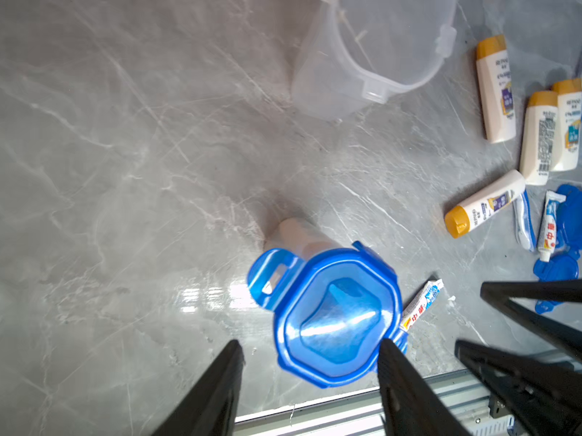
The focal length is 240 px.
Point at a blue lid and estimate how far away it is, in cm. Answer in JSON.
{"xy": [335, 300], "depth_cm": 14.7}
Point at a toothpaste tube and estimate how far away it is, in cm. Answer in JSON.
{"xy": [553, 198], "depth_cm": 38.8}
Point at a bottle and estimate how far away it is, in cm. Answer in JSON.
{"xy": [492, 55], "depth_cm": 29.6}
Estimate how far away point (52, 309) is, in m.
0.233
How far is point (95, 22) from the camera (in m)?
0.208
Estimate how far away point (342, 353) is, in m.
0.155
